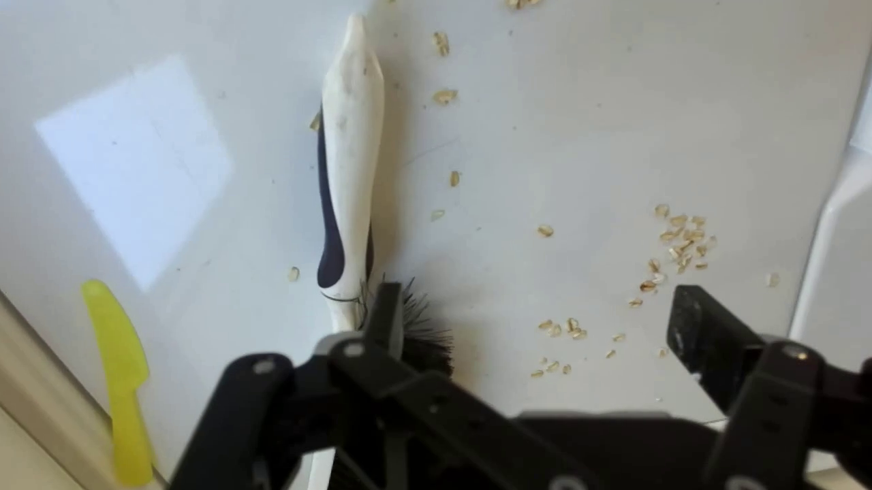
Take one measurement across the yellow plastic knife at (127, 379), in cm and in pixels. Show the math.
Physical size ≈ 2.4 cm
Opposite edges: (107, 384), (147, 376)
Size in pixels = √((147 - 107)² + (384 - 376)²) = 41 px
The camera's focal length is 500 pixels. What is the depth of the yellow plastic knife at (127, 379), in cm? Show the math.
Distance from the camera = focal length · physical size / size in pixels = 500 · 2.4 / 41 = 29.3 cm
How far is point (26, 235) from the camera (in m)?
0.239
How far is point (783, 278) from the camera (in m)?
0.288
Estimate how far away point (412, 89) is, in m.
0.213
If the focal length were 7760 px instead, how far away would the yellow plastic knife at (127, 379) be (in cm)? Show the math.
Distance from the camera = focal length · physical size / size in pixels = 7760 · 2.4 / 41 = 454.2 cm
